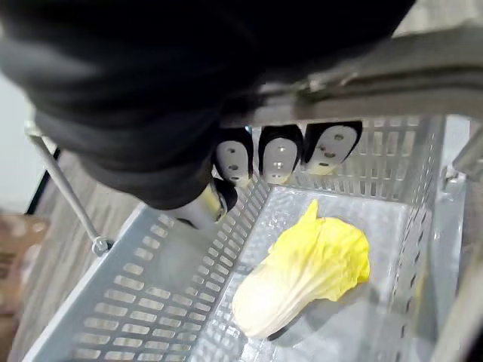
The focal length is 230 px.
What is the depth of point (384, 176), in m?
0.271
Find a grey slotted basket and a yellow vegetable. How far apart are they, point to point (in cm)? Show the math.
Grey slotted basket: at (153, 302), depth ≈ 23.3 cm
Yellow vegetable: at (318, 259), depth ≈ 25.6 cm
Difference in the image plane ≈ 18.1 cm
Depth difference = 25.6 - 23.3 = 2.3 cm
Distance = sqrt(difference in the image plane^2 + depth difference^2) = sqrt(18.1^2 + 2.3^2) = 18.2 cm
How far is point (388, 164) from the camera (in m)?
0.252
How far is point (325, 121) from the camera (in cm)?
6.5
